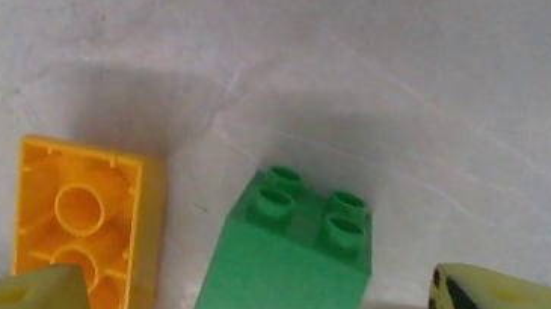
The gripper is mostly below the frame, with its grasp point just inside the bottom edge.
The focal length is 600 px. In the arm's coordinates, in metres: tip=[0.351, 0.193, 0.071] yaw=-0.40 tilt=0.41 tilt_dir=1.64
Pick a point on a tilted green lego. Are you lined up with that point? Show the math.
Tilted green lego: pixel (286, 296)
Where the gripper would land: (286, 224)
Offset right in the image ≈ 0.000 m
Offset up in the image ≈ -0.014 m
Image right, in the arm's axes = (cos(yaw), sin(yaw)) = (cos(-0.40), sin(-0.40)) = (0.921, -0.389)
Image up, in the arm's axes = (-sin(yaw), cos(yaw)) = (0.389, 0.921)
Move = offset right * image right + offset up * image up = 0.000 * (0.921, -0.389) + (-0.014) * (0.389, 0.921) = (-0.005, -0.013) m
Goal = tip + move = (0.351, 0.193) + (-0.005, -0.013) = (0.346, 0.180) m
Distance to move = sqrt((-0.005)^2 + (-0.013)^2) = 0.014 m
Lined up (within 0.02 m)? 0.014 < 0.02, so yes
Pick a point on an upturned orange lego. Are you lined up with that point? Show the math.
Upturned orange lego: pixel (89, 250)
Where the gripper would land: (286, 224)
Offset right in the image ≈ -0.048 m
Offset up in the image ≈ -0.012 m
Image right, in the arm's axes = (cos(yaw), sin(yaw)) = (cos(-0.40), sin(-0.40)) = (0.921, -0.389)
Image up, in the arm's axes = (-sin(yaw), cos(yaw)) = (0.389, 0.921)
Move = offset right * image right + offset up * image up = -0.048 * (0.921, -0.389) + (-0.012) * (0.389, 0.921) = (-0.049, 0.008) m
Goal = tip + move = (0.351, 0.193) + (-0.049, 0.008) = (0.302, 0.201) m
Distance to move = sqrt((-0.049)^2 + 0.008^2) = 0.050 m
Lined up (within 0.02 m)? 0.050 >= 0.02, so no
